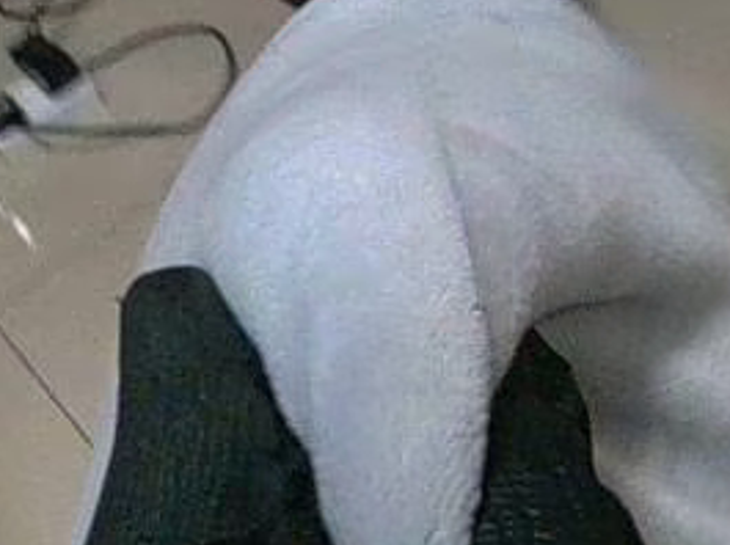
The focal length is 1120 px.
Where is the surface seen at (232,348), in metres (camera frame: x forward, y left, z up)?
(0.069, 0.008, -0.005)

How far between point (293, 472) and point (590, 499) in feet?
0.054

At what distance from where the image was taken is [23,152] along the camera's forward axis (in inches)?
47.99

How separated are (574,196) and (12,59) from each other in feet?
4.424

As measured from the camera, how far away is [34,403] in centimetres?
99.0

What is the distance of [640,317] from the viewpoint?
4.17 inches

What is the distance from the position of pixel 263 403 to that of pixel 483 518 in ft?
0.047

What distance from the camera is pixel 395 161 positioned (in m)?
0.072

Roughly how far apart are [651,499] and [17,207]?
112.9 cm

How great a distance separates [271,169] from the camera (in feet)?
0.247

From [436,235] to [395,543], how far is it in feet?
0.059

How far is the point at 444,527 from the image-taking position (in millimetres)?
62

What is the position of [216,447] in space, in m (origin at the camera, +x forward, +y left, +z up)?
(0.064, 0.008, -0.010)

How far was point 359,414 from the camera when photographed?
0.065m

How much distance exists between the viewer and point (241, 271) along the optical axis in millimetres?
74

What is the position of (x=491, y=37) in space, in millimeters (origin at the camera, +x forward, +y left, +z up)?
(114, -13, 24)

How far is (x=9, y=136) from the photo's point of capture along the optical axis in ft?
3.935
